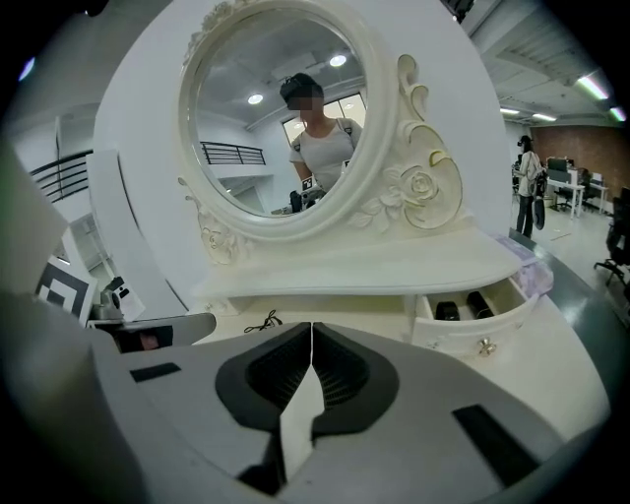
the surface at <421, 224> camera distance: 230mm
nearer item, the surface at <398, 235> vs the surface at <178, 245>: the surface at <398, 235>
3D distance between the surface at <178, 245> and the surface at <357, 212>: 728mm
